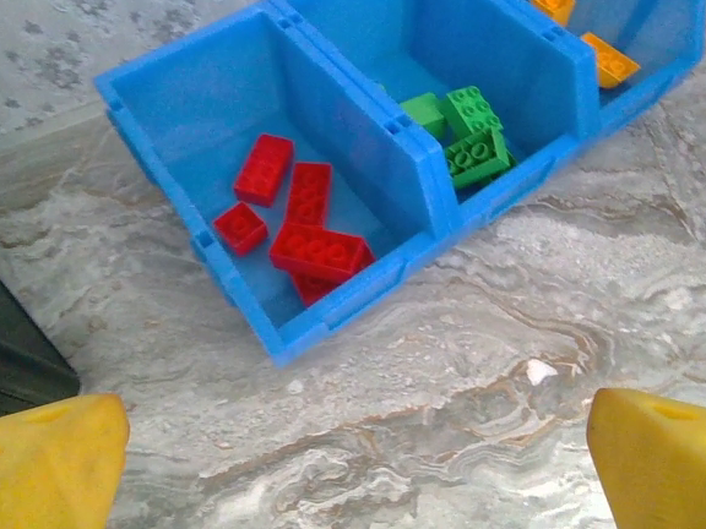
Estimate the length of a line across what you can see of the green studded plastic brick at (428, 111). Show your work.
Actual size ≈ 3.9 cm
Opposite edges: (414, 97), (444, 127)
Size in pixels = √((444 - 414)² + (127 - 97)²) = 42 px
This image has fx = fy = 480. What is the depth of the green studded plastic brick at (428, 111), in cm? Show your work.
Distance = focal length · actual size / size in pixels = 480 · 3.9 / 42 = 44.6 cm
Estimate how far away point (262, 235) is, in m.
0.395
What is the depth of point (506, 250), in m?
0.402
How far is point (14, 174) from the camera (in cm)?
45.2
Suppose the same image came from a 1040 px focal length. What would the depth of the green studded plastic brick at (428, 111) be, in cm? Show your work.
Distance = focal length · actual size / size in pixels = 1040 · 3.9 / 42 = 96.6 cm
